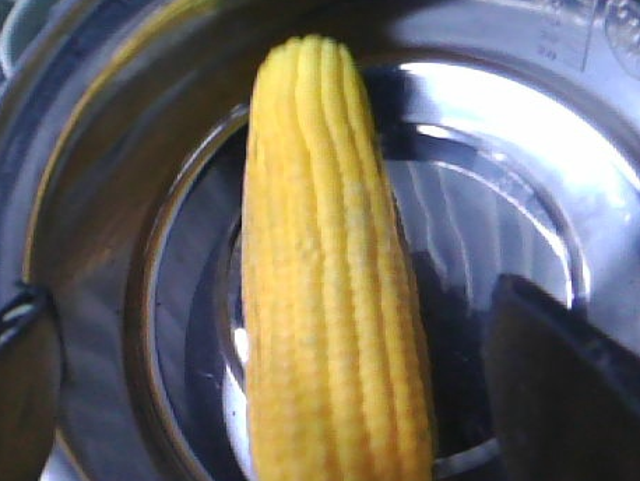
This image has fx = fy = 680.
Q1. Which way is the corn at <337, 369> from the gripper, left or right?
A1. right

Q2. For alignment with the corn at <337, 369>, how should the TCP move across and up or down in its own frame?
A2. right: 0.020 m, down: 0.054 m

